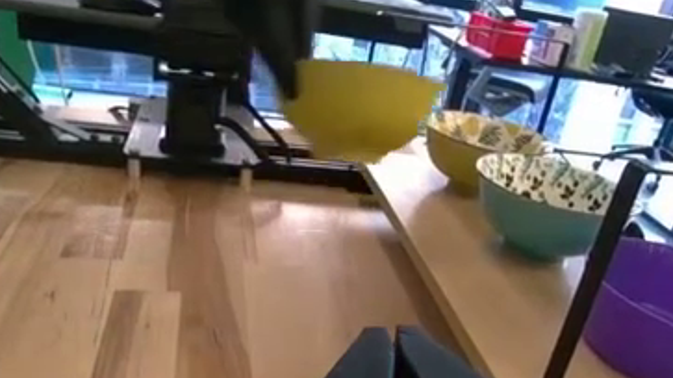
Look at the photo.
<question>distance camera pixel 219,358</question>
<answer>Pixel 219,358 sits about 35.2 centimetres away.</answer>
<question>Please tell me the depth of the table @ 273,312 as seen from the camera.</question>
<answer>It's 40.7 centimetres away.</answer>
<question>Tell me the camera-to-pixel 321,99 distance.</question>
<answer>Pixel 321,99 sits about 37.4 centimetres away.</answer>
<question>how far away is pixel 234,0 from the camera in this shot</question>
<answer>Maybe 35.5 centimetres.</answer>
